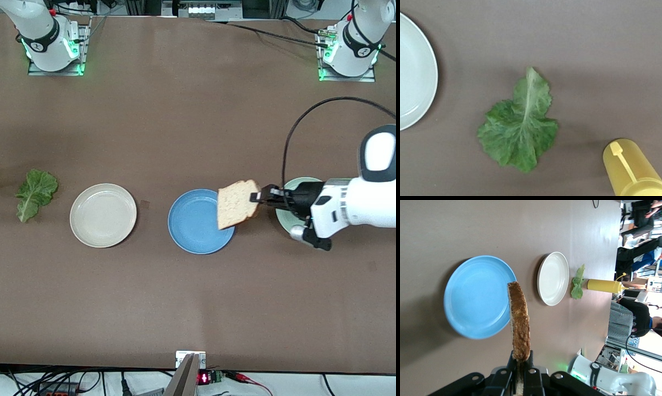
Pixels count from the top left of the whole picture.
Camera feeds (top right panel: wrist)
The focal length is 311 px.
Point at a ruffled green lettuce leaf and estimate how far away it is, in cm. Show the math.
Location: (520, 125)
Endpoints: (493, 158), (551, 96)
Size in the image = √((551 − 493)² + (158 − 96)²) = 85 px
Physical size ≈ 14.0 cm
Depth = focal length × physical size ÷ size in the image = 311 × 14.0 ÷ 85 = 51.2 cm
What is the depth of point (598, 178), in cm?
52.4
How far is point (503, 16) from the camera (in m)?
0.463
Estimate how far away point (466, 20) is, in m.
0.464
